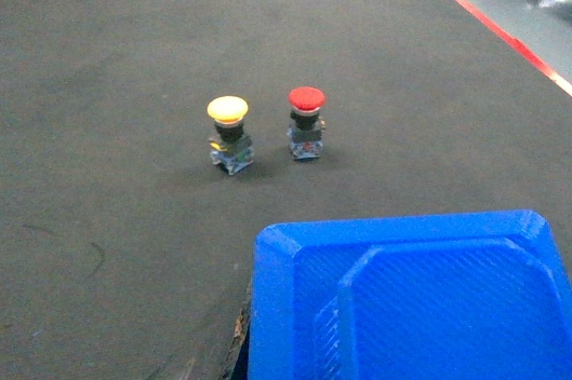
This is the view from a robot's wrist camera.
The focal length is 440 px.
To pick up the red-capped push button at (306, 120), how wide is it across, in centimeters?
3.7 cm
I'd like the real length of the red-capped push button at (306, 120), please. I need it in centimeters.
8.4 cm
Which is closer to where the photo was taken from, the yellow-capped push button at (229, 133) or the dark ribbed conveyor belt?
the yellow-capped push button
